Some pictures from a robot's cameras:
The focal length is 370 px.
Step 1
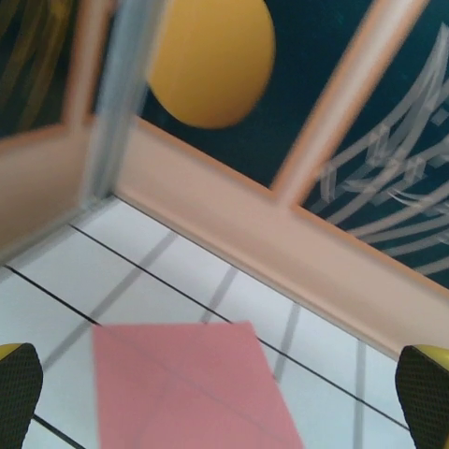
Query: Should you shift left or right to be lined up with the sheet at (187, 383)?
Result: left
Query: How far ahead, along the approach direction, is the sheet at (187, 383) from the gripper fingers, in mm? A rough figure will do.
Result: 188
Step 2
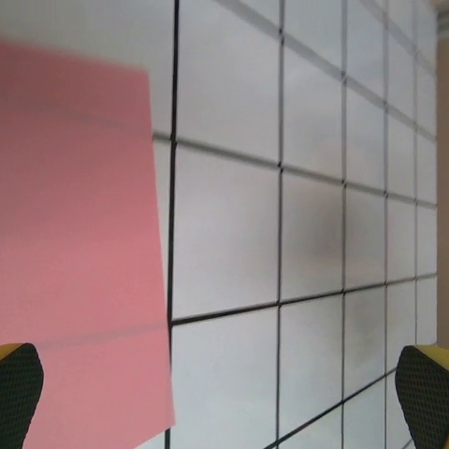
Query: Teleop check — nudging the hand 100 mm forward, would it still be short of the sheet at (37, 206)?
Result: No
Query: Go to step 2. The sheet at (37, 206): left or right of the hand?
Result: left
